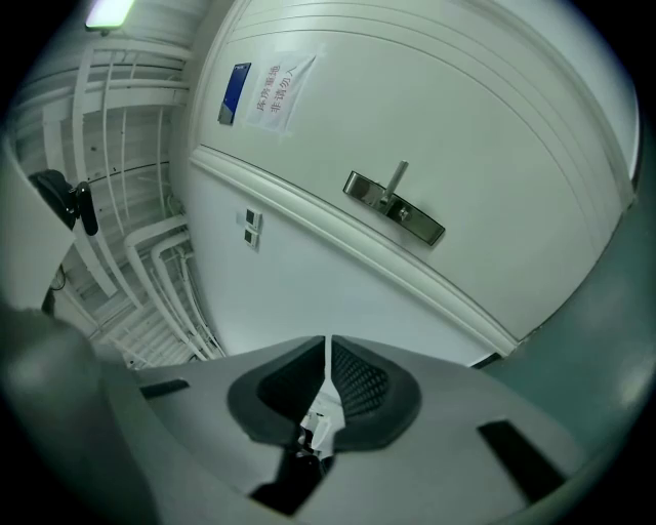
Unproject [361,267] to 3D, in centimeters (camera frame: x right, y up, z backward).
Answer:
(11.8, -2.5, -56.6)

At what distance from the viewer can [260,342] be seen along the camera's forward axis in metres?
1.28

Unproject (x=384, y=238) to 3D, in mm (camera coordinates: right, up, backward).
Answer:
(182, 72, -490)

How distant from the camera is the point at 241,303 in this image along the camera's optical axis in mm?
1069

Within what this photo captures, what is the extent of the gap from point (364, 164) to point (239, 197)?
0.57 meters

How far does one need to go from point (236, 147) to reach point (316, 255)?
59.2cm

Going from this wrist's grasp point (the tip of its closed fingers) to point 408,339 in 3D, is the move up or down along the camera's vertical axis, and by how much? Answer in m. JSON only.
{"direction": "down", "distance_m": 0.318}

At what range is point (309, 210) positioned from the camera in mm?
527

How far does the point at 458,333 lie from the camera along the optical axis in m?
0.53

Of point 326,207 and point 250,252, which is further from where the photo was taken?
point 250,252

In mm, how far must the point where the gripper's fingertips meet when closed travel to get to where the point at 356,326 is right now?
673

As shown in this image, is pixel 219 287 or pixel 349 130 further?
pixel 219 287

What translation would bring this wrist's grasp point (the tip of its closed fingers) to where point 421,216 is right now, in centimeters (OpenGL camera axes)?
(27.8, 18.1, -30.2)

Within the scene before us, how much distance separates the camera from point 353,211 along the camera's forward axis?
1.599ft

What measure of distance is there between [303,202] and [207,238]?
0.84 m

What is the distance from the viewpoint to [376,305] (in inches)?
24.16

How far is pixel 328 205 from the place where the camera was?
508 millimetres

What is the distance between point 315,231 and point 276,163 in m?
0.29

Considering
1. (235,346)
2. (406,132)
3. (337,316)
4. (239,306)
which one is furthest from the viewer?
(235,346)

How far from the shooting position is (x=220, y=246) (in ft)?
2.84

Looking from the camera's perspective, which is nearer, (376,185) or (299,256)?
(376,185)

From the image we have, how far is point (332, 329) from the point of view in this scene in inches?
30.75

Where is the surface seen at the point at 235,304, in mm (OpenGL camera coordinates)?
(-771, -358, -1127)

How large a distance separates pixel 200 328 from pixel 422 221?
2662mm

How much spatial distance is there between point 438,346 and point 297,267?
760 millimetres

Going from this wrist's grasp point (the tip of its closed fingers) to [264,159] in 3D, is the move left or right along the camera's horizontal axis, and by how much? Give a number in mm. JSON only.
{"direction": "left", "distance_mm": 240}

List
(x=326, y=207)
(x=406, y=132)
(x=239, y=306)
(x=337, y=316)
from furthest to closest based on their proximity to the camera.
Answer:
(x=239, y=306)
(x=337, y=316)
(x=326, y=207)
(x=406, y=132)
